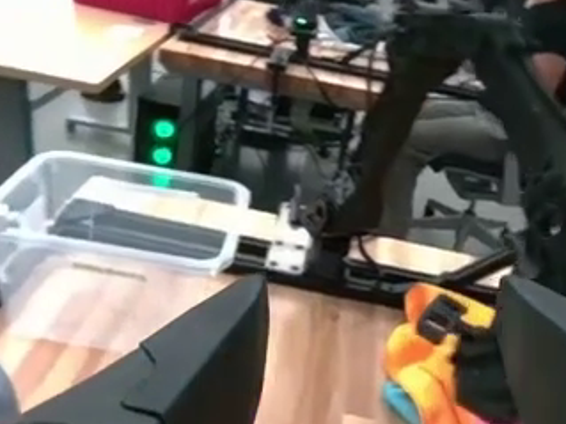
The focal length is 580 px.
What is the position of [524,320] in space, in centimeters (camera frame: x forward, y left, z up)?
(9.0, -3.9, -1.8)

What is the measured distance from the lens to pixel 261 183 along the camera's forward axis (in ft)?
9.489

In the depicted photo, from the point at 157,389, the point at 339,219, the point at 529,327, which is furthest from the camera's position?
the point at 339,219

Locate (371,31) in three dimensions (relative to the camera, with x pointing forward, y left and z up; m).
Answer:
(2.210, -0.349, 0.706)

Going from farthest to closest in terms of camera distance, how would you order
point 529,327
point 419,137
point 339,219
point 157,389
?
point 419,137
point 339,219
point 529,327
point 157,389

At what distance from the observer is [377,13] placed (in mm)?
2317

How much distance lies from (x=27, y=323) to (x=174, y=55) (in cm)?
129.6

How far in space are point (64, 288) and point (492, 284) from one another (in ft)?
1.877

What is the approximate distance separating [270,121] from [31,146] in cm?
121.7

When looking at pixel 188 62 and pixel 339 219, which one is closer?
pixel 339 219

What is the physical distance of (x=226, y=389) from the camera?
78 mm

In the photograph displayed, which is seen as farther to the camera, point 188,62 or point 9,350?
point 188,62

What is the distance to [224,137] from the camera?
2911mm

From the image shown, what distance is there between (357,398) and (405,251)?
33.9 centimetres

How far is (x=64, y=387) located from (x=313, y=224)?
14.71 inches

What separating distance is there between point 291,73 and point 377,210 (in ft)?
3.662

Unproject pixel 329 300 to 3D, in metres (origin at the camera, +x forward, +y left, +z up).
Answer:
(0.798, -0.066, -0.123)

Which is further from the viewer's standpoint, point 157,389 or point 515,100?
point 515,100

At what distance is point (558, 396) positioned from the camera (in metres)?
0.079

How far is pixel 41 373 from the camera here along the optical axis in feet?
2.045

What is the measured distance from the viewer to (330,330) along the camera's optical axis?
74.5 centimetres

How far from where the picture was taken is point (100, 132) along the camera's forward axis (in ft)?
10.955

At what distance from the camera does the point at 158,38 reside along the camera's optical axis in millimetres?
1890
